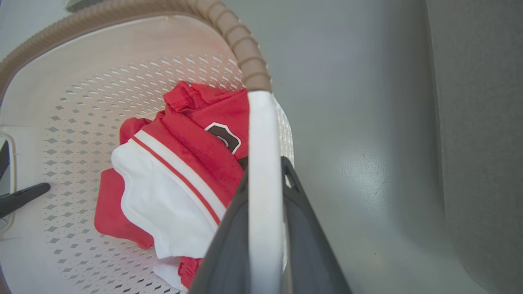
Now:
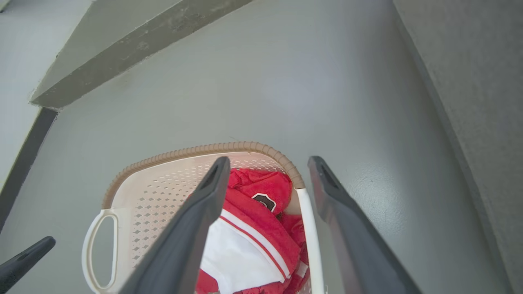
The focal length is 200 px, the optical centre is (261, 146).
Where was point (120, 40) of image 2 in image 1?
out of view
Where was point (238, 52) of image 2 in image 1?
out of view
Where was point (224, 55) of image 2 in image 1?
out of view
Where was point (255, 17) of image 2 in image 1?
out of view
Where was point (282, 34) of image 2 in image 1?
out of view
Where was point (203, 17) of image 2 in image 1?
out of view
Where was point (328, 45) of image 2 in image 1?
out of view
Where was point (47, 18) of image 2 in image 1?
out of view
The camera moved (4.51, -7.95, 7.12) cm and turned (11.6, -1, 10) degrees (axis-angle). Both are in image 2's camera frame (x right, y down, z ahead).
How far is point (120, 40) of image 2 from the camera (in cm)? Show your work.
Same point in image 1: out of view, so can't triangulate
Depth by eye: about 51.0 cm
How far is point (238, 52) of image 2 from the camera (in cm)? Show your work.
Same point in image 1: out of view, so can't triangulate
Depth by eye: about 46.0 cm
